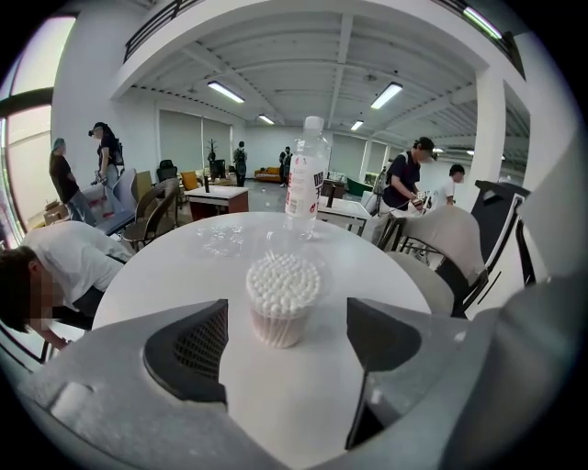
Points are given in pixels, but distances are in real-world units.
what is distance between pixel column 294, row 194 and pixel column 306, row 345

~21.5 centimeters

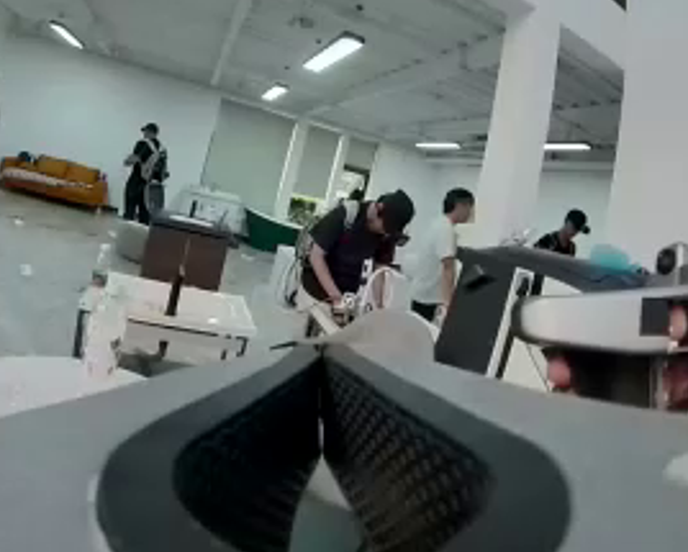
what is distance between pixel column 6, row 396 and pixel column 62, row 145

~570.0 centimeters

